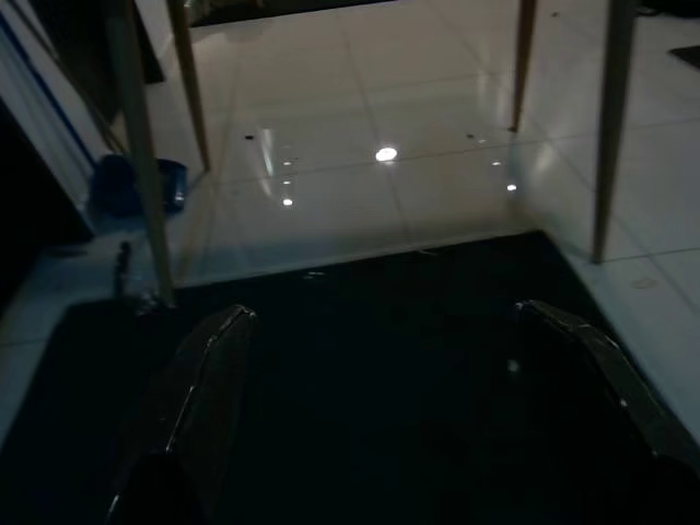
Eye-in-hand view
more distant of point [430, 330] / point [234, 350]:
Point [430, 330].
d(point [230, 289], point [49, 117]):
0.663 m.
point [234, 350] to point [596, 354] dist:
0.069 m.
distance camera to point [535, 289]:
1.025 m.
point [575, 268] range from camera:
1.066 m.
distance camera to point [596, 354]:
0.079 m.
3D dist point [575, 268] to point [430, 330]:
0.400 m.
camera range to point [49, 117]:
1.172 m.
